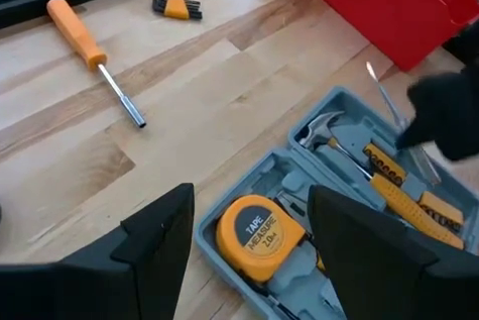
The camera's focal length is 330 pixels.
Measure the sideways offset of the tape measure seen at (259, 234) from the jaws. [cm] Right by 1.4 cm.
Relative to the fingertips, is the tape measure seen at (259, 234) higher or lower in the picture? Lower.
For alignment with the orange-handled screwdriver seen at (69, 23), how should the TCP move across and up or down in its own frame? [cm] Left by 16.8 cm, then up by 5.5 cm.
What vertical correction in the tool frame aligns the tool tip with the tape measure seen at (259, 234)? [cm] Down by 9.8 cm.
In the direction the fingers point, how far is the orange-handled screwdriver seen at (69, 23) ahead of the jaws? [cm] Around 24.3 cm.
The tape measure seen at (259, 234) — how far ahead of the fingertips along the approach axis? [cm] Around 11.5 cm.
